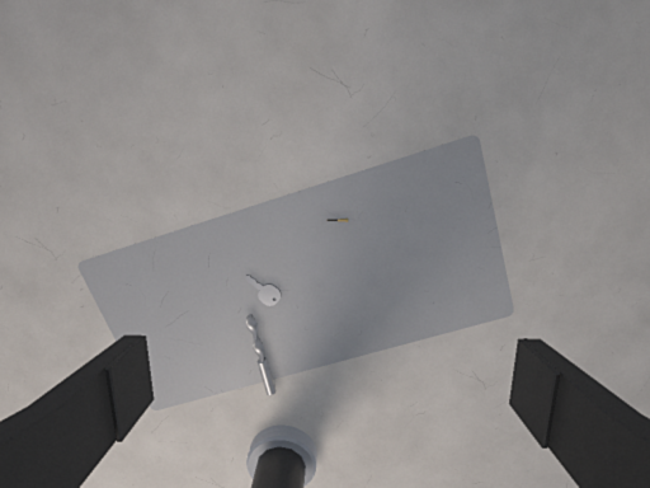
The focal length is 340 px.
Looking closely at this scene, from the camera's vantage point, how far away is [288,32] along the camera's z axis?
0.330 meters

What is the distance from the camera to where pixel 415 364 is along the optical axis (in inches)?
16.37

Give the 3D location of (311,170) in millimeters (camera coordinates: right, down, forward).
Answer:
(-14, -77, 362)

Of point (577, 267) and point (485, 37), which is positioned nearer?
point (485, 37)

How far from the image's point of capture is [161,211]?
1.235 ft

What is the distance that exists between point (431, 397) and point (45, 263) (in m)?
0.488

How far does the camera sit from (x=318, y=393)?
42.9 centimetres

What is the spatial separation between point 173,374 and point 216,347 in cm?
6.9

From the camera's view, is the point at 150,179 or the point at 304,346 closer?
the point at 150,179

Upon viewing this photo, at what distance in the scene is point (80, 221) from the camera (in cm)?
38.2

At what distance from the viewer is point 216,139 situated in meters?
0.356

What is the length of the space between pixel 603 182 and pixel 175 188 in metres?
0.454

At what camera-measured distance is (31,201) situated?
377 mm

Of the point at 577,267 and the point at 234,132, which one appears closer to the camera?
the point at 234,132

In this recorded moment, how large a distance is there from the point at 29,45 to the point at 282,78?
0.827 ft

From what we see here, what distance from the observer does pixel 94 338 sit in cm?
41.8

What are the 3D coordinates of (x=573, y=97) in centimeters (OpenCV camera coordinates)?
(24.6, -14.5, 33.8)
